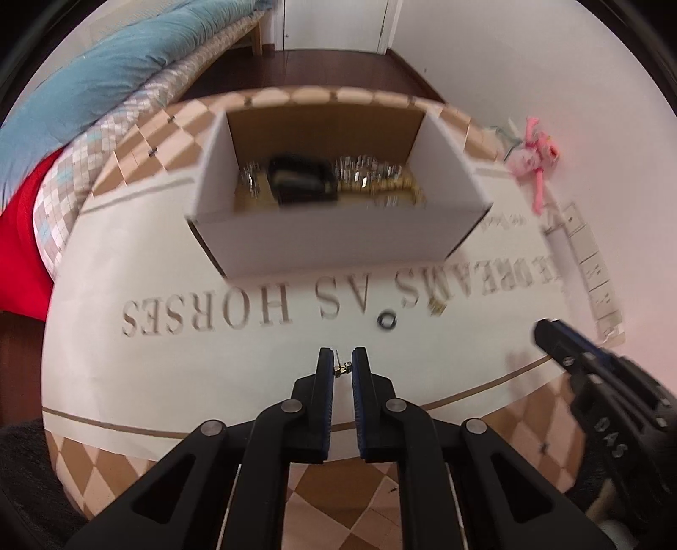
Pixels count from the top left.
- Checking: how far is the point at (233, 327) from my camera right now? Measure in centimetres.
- about 16.6 centimetres
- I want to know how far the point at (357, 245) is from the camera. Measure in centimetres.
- about 16.3 centimetres
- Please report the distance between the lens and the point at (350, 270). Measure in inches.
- about 7.5 inches
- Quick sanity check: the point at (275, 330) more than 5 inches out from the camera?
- yep
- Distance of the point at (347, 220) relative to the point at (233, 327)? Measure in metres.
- about 0.104 metres
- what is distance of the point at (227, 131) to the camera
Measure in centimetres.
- about 16.8 centimetres
